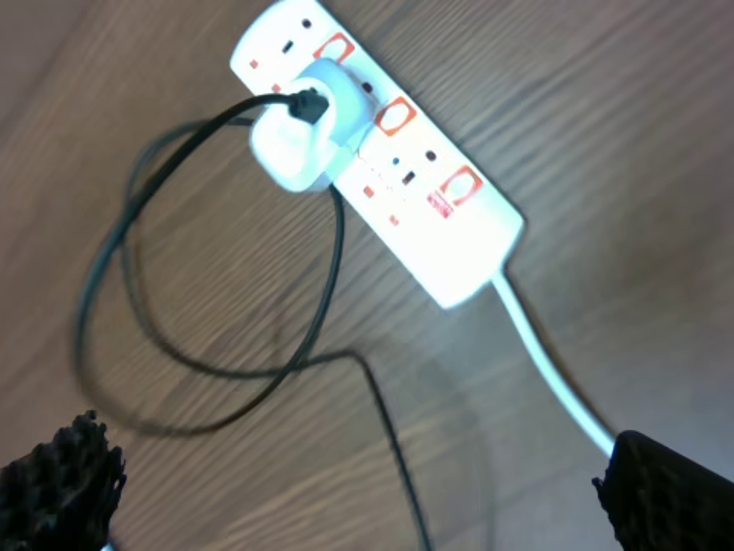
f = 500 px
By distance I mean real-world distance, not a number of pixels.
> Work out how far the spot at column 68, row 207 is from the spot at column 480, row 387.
13.7in
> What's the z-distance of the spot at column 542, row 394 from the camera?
11.5in
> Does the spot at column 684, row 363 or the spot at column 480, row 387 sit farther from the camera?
The spot at column 480, row 387
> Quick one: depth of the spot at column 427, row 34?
11.4in
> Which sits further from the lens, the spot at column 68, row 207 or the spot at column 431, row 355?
The spot at column 68, row 207
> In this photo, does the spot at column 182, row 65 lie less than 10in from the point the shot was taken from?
No
